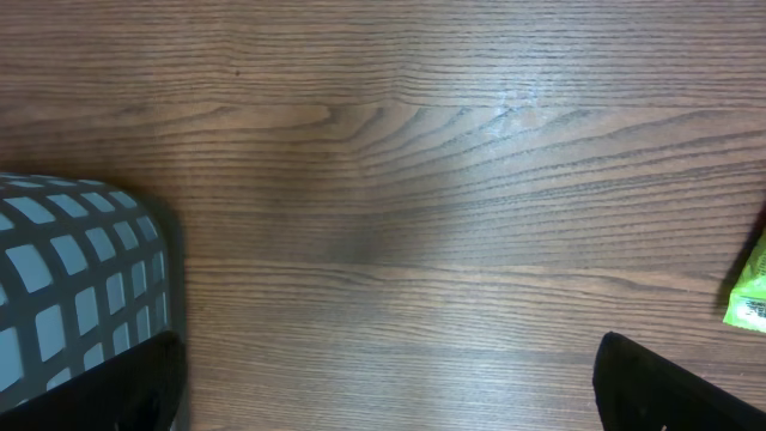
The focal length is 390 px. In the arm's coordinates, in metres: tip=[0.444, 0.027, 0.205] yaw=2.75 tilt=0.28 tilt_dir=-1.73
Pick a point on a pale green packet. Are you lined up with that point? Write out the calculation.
Pale green packet: pixel (746, 313)
Going straight down, the gripper lands at: (402, 211)
Error right in the image ≈ 0.244 m
Error up in the image ≈ -0.064 m
Image right, in the arm's axes = (cos(yaw), sin(yaw)) = (cos(2.75), sin(2.75)) = (-0.924, 0.382)
Image up, in the arm's axes = (-sin(yaw), cos(yaw)) = (-0.382, -0.924)
Move = error right * image right + error up * image up = 0.244 * (-0.924, 0.382) + (-0.064) * (-0.382, -0.924) = (-0.201, 0.152) m
New position = tip + move = (0.444, 0.027) + (-0.201, 0.152) = (0.243, 0.179) m
Distance to move = sqrt((-0.201)^2 + 0.152^2) = 0.252 m
Lined up (within 0.02 m)? 0.252 >= 0.02, so no
